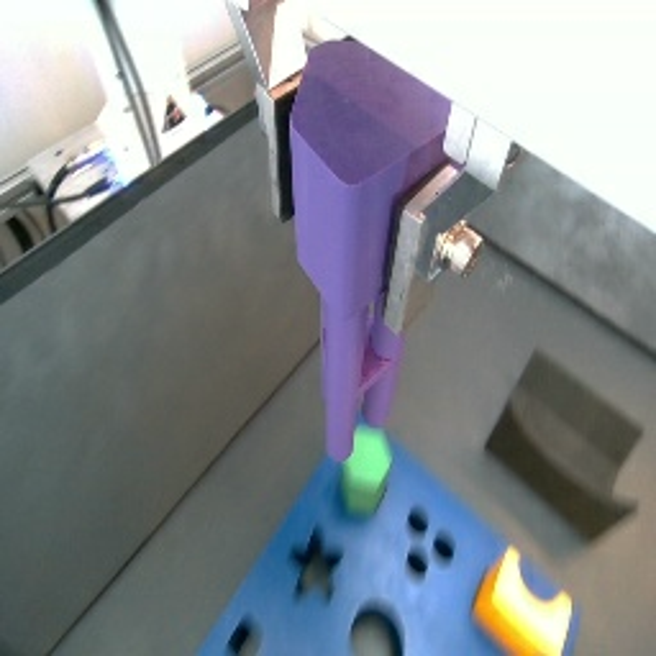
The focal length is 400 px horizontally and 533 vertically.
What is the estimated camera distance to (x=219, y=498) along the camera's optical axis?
1.374ft

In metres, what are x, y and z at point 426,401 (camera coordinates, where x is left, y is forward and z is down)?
(-0.125, 0.472, 0.062)

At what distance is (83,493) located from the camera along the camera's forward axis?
36.5 cm

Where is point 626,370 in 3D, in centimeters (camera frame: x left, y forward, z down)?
(-37.8, 49.0, 3.6)

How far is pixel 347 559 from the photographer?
0.344 metres

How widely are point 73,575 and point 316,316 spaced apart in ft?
1.038

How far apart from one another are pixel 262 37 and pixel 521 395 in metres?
0.446

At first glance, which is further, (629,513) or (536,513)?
(536,513)

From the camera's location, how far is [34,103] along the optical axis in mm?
735

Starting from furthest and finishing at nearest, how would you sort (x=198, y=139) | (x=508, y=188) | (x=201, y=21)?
(x=201, y=21)
(x=508, y=188)
(x=198, y=139)

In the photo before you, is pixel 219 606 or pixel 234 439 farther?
pixel 234 439

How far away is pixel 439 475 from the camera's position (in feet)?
1.407

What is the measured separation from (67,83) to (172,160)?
1.646 ft

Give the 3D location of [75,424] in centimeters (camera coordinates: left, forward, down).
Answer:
(22.2, 36.2, 6.4)

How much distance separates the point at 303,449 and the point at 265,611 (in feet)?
0.467

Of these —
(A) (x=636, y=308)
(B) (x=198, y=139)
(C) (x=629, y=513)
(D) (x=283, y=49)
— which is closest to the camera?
(D) (x=283, y=49)

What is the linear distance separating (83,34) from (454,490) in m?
0.868

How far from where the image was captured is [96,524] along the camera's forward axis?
370mm

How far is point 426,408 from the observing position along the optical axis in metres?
0.467

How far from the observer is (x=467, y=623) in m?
0.320

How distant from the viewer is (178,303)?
0.411 m

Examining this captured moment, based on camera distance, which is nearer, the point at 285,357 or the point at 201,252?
the point at 201,252

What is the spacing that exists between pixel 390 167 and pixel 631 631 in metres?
0.430
